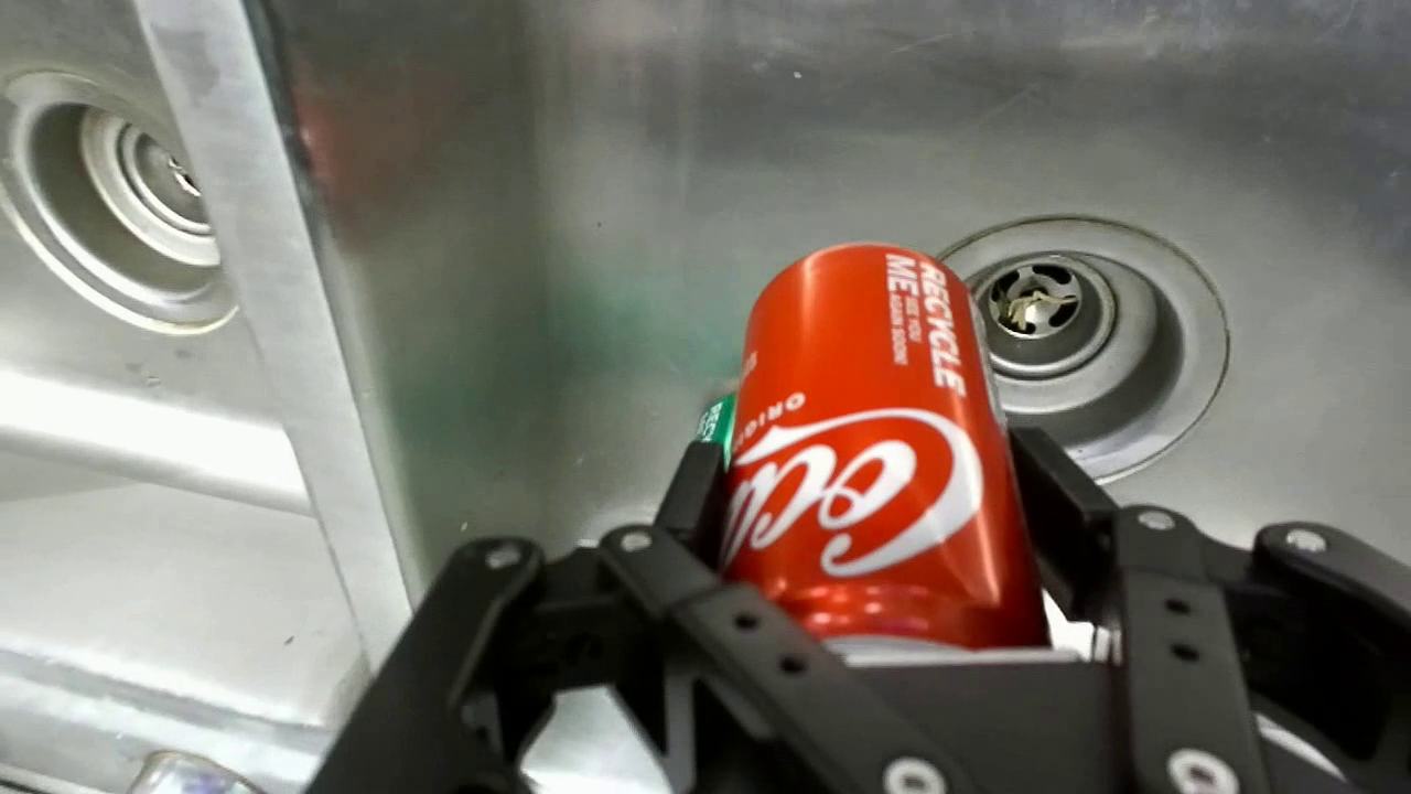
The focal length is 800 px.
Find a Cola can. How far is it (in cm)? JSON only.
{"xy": [874, 536], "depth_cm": 12.3}
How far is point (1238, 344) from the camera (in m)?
0.266
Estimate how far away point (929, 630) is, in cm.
11.5
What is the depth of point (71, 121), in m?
0.338
